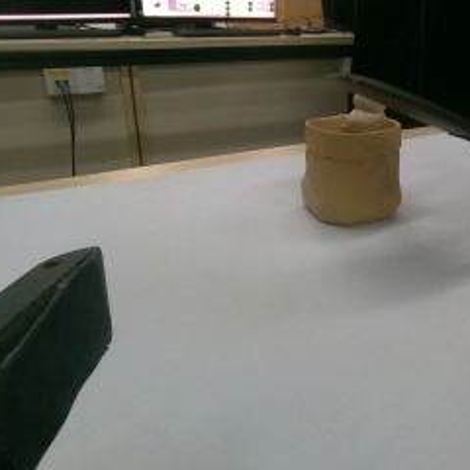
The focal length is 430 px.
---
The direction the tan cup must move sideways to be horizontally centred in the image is left.
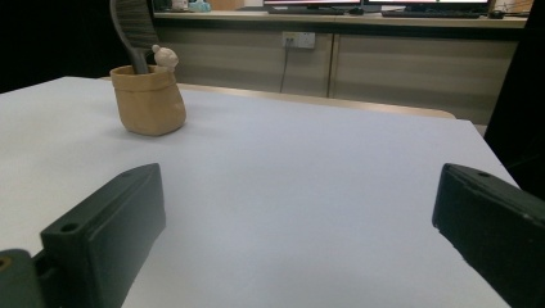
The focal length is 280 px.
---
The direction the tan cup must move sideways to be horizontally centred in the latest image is right.
